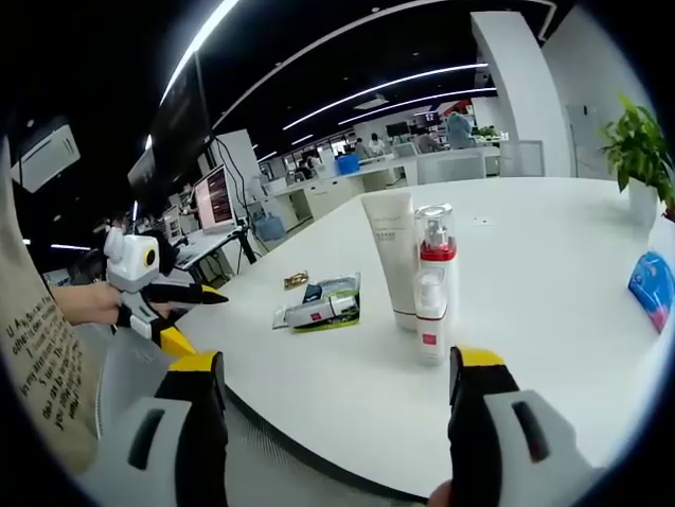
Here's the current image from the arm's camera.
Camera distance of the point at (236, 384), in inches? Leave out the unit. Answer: 10.7
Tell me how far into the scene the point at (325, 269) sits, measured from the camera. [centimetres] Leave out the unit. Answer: 54.0
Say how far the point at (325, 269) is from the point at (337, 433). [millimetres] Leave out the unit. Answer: 392
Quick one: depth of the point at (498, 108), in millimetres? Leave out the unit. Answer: 3196
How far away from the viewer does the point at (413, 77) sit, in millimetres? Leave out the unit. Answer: 3375
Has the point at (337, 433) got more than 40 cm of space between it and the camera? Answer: No
